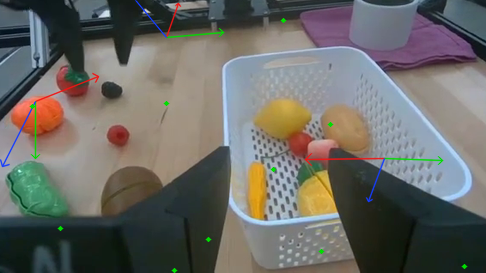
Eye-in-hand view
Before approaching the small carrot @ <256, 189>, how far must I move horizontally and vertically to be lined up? Move 0.4 in left and 3.9 in down to align with the small carrot @ <256, 189>.
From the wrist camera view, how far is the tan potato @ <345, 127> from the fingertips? 7.5 in from the fingertips.
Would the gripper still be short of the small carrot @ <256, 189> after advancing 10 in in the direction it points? no
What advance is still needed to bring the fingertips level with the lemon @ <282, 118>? Roughly 7.2 in ahead of the tips.
